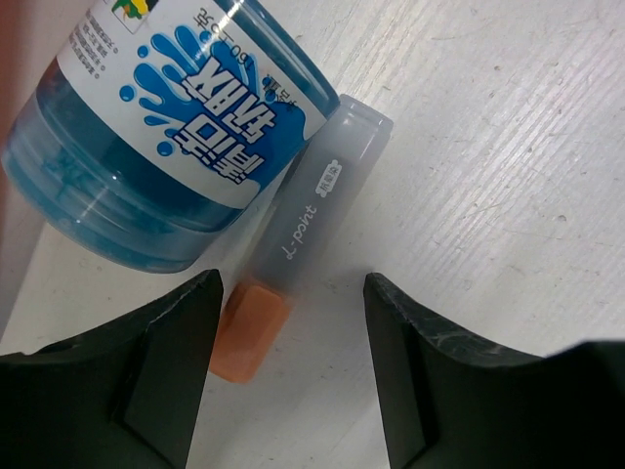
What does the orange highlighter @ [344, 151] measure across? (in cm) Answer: About 2.5 cm.
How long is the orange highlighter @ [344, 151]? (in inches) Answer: Around 4.5 in, longest side.
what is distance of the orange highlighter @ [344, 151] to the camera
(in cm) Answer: Looks like 13.9 cm.
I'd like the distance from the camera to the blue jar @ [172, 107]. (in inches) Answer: I'd say 3.3 in.
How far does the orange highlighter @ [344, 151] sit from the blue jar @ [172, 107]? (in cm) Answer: Estimated: 7.1 cm.
